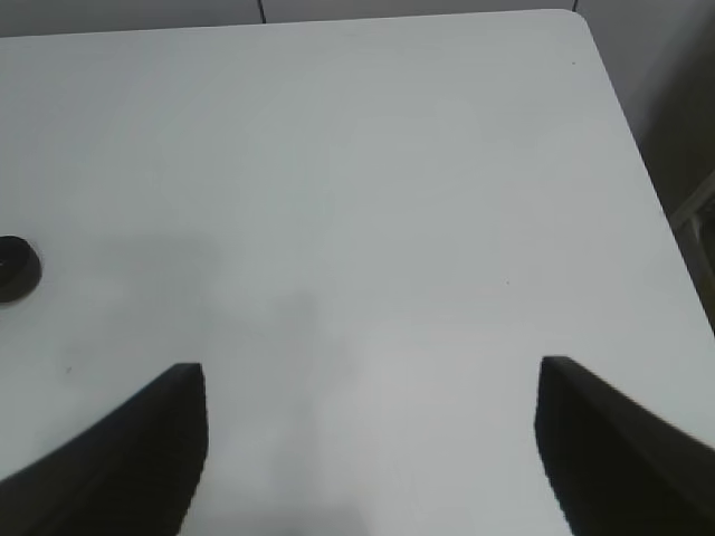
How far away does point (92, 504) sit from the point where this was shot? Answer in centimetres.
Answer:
7.1 centimetres
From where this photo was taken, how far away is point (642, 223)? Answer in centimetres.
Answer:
41.6 centimetres
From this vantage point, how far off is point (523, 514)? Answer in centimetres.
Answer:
9.7 centimetres
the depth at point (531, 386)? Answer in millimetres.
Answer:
101 millimetres
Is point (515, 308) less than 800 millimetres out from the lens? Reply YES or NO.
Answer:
YES
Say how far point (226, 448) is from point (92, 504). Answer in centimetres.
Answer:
2.7 centimetres
